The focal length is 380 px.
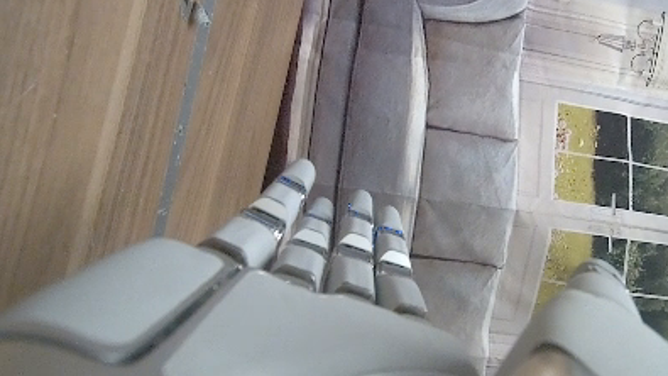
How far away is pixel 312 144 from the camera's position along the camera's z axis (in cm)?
58.1

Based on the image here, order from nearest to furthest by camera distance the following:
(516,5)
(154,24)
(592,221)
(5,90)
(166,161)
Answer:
(5,90)
(154,24)
(166,161)
(592,221)
(516,5)

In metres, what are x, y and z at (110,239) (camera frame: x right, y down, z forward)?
(-0.145, 0.034, 0.296)

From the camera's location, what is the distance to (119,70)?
0.876ft

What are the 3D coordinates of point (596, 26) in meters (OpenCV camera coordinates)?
(0.421, -0.244, 0.540)

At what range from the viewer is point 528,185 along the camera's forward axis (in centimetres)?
51.9

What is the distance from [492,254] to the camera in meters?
0.54

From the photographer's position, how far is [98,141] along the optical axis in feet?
0.86

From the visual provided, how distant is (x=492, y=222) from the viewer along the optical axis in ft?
1.72

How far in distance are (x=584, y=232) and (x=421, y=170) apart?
0.26 meters

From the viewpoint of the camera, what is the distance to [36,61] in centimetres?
21.3

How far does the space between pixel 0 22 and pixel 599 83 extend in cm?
66.5

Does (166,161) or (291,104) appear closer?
(166,161)

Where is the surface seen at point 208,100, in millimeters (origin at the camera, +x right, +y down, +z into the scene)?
(-108, -73, 386)

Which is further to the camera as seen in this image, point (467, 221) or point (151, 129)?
point (467, 221)

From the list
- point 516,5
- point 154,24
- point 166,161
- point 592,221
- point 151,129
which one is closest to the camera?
point 154,24

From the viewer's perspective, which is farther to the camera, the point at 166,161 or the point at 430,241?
the point at 430,241

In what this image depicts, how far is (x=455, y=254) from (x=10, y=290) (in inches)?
18.67

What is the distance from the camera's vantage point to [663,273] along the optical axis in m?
0.48

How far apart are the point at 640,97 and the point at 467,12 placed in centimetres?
31.4

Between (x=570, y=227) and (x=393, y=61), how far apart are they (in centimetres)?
35.7

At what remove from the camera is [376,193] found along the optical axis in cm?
55.8

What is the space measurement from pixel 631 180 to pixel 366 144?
0.42 meters
